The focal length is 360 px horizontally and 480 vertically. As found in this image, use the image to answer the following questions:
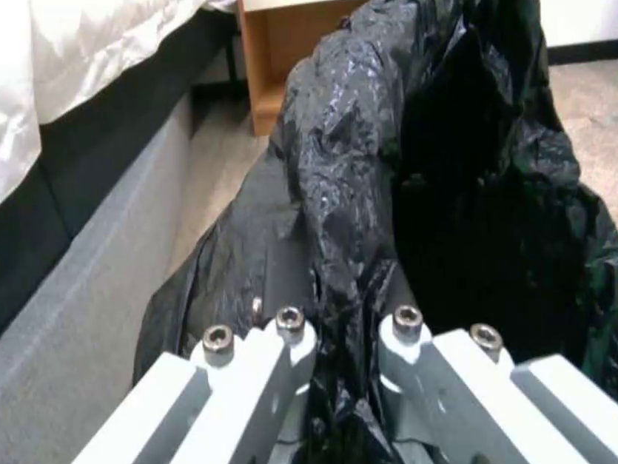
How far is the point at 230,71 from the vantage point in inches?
51.84

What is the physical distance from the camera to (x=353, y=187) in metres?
0.113

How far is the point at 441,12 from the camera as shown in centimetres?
15.2

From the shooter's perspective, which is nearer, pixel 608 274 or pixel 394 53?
pixel 394 53

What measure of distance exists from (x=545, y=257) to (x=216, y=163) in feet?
2.857

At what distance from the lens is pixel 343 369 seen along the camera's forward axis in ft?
0.315

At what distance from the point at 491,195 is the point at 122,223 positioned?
0.486 metres

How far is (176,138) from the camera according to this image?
0.798 metres

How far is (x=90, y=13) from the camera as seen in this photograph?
39.6 centimetres

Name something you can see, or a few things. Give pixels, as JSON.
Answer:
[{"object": "crinkled bag", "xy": [455, 192]}]

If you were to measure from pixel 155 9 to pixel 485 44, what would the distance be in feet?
1.799

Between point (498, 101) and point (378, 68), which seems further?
point (498, 101)

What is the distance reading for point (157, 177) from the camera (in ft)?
2.122

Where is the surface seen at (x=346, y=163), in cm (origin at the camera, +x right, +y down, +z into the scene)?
(1.2, -1.7, 11.7)

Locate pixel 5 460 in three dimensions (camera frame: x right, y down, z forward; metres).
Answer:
(-0.286, 0.162, 0.322)

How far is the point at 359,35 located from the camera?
141mm

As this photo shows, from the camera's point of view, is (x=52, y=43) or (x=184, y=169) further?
(x=184, y=169)

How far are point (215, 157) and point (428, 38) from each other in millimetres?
921
